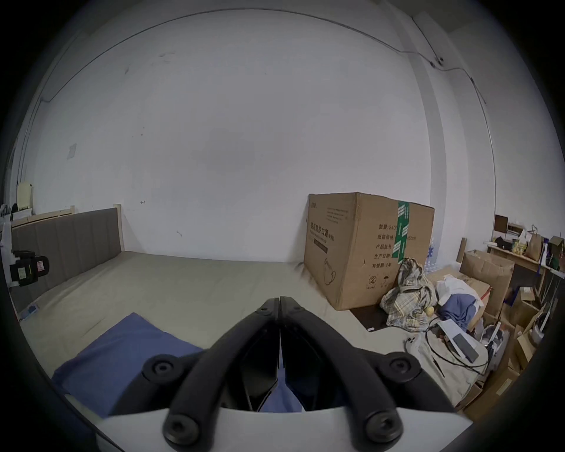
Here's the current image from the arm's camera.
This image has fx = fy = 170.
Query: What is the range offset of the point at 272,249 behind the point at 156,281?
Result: 50.4 cm.
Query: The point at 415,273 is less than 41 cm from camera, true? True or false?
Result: false
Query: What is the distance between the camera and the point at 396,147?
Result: About 116.1 cm from the camera.
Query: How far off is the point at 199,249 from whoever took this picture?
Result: Close to 110.9 cm.
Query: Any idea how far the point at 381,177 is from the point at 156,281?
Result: Best guess: 170.7 cm.
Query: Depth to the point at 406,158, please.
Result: It's 118.9 cm away.
